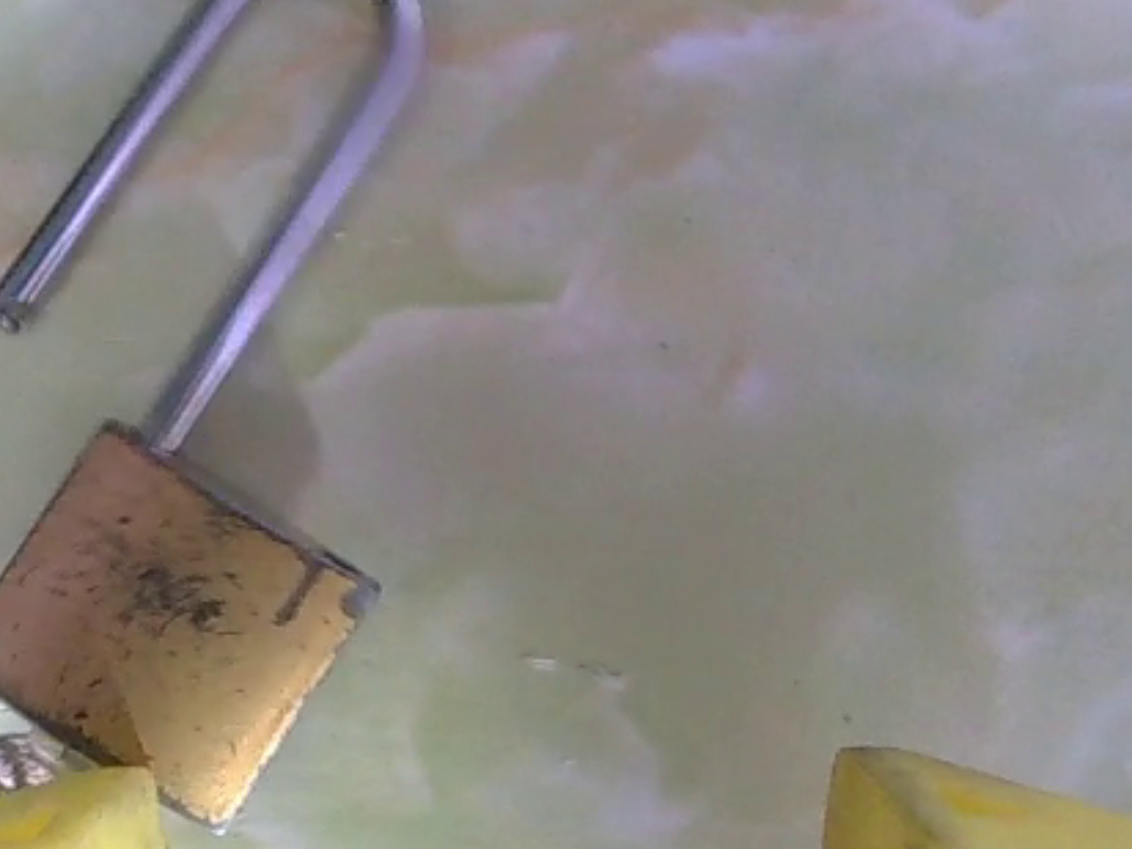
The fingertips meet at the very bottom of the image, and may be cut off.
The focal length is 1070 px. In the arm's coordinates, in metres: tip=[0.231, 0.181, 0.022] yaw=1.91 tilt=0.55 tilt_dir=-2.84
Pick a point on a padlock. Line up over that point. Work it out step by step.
Padlock: at (157, 625)
Where the gripper would land: (491, 772)
Error right in the image ≈ -0.031 m
Error up in the image ≈ 0.016 m
Image right, in the arm's axes = (cos(yaw), sin(yaw)) = (cos(1.91), sin(1.91)) = (-0.333, 0.943)
Image up, in the arm's axes = (-sin(yaw), cos(yaw)) = (-0.943, -0.333)
Move = error right × image right + error up × image up = -0.031 × (-0.333, 0.943) + 0.016 × (-0.943, -0.333) = (-0.005, -0.035) m
Goal = tip + move = (0.231, 0.181) + (-0.005, -0.035) = (0.226, 0.146) m
Distance to move = √((-0.005)² + (-0.035)²) = 0.035 m
Lined up before the move (within 0.02 m)? 0.035 ≥ 0.02, so no
